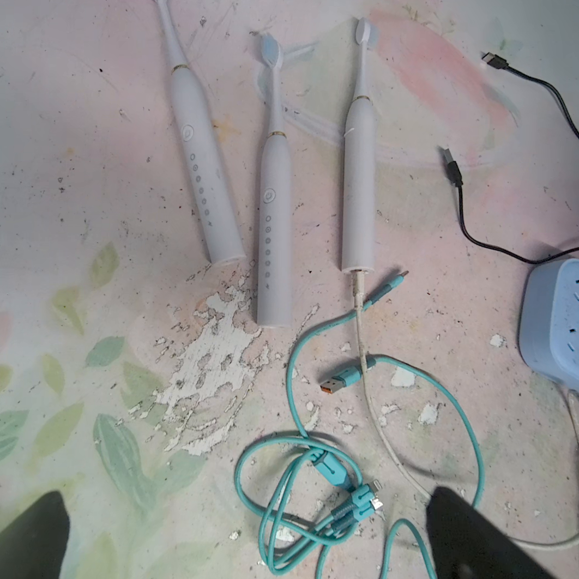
Of the left or right border of the picture, which does the blue power strip sit nearer to?
right

If this photo were printed and then turned round through a half circle, which side would the blue power strip be on, left or right?
left

